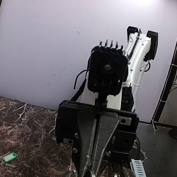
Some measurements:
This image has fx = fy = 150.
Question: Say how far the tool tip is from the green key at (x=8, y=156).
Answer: 39.5 cm.

